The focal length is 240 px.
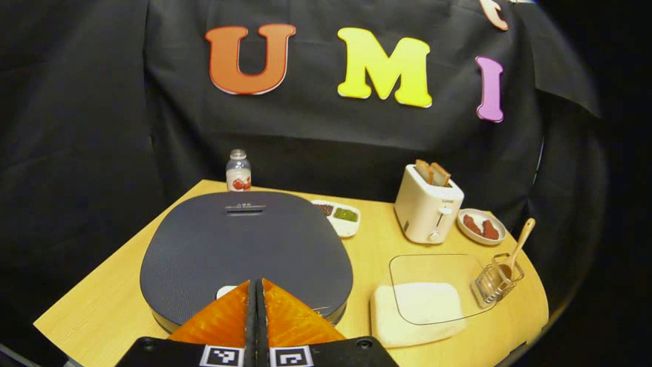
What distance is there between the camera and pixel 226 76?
2.164ft

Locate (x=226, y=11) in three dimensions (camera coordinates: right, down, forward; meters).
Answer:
(-0.286, -0.679, 0.555)

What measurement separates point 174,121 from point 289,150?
44.7 cm

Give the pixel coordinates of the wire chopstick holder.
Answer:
(495, 281)

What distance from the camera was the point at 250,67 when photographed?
2.167 ft

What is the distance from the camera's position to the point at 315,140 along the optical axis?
775 millimetres

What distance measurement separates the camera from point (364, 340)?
2.78 inches

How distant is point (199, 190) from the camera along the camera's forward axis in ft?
2.34

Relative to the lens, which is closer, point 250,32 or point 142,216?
point 250,32

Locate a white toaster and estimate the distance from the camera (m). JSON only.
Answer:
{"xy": [426, 206], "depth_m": 0.522}

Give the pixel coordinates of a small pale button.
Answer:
(224, 290)

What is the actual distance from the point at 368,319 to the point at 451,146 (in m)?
0.71

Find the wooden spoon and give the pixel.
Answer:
[520,241]

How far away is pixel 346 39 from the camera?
647 millimetres

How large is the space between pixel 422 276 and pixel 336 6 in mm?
919

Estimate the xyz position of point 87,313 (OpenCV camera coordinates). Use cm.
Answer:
(-36.0, 26.0, 17.4)

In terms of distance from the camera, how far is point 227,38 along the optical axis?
602 mm

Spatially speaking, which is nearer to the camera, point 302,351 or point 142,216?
point 302,351

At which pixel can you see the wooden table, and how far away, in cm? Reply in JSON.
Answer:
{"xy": [111, 290], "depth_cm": 24.4}

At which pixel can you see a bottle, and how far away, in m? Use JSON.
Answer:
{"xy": [238, 171], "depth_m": 0.634}

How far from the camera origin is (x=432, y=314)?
1.047 feet

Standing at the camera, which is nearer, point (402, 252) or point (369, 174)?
point (402, 252)

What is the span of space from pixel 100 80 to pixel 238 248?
81.2 cm
